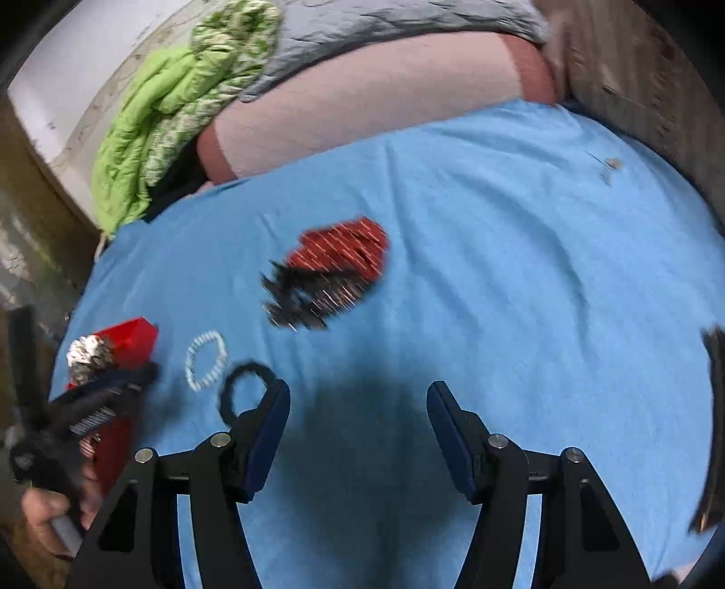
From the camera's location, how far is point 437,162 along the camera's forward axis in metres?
0.306

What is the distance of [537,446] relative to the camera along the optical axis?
12.0 cm

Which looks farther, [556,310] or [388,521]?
[556,310]

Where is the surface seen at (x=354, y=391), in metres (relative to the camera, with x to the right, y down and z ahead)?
(-0.002, 0.053, 0.180)

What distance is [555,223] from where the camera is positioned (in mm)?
195

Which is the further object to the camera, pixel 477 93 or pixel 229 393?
pixel 477 93

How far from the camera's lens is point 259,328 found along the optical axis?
0.243m

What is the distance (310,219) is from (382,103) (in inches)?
12.27

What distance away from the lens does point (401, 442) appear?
0.496 feet

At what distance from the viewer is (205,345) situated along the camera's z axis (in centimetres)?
25.5

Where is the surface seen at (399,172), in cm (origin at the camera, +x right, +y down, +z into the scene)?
(5.3, -17.7, 31.8)

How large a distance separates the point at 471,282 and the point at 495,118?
14.85 inches

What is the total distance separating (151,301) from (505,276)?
470 mm

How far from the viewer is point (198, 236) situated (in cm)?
41.7

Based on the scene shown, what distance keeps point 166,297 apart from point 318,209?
0.851ft

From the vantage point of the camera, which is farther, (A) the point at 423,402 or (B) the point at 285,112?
(B) the point at 285,112

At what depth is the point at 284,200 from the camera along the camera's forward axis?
1.224 feet
